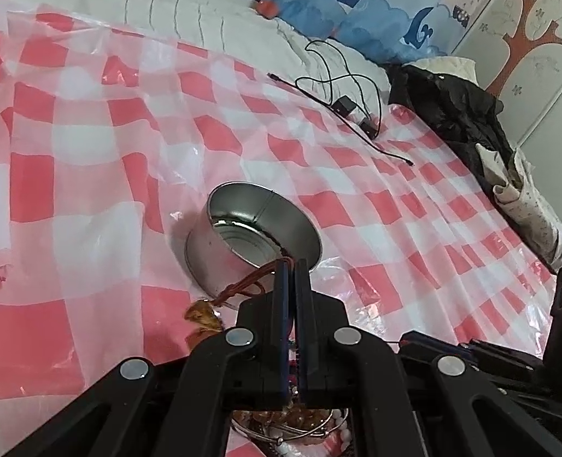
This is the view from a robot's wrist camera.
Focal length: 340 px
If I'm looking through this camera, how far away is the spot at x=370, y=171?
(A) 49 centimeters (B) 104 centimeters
(A)
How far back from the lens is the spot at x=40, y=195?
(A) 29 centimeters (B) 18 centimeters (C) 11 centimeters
(B)
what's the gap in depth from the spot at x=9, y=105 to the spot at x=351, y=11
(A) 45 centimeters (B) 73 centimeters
(B)
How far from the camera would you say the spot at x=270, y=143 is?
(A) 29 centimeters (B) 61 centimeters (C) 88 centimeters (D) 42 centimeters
(D)
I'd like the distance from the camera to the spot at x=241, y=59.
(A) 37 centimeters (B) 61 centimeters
(B)
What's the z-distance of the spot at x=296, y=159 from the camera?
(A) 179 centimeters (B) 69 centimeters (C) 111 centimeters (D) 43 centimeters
(D)
